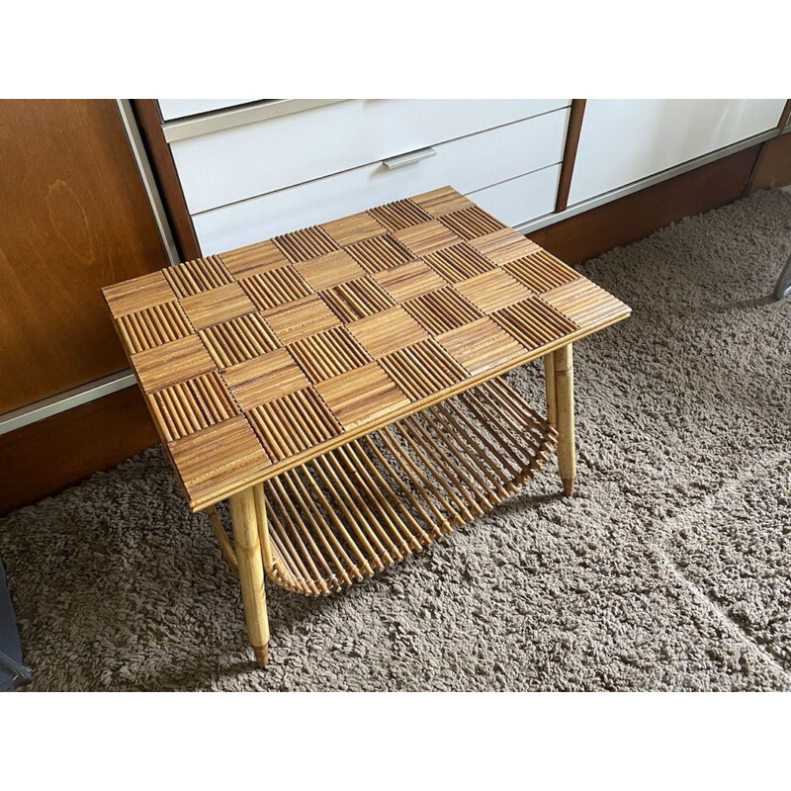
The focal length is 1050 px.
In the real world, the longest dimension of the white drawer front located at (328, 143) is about 2.4ft.
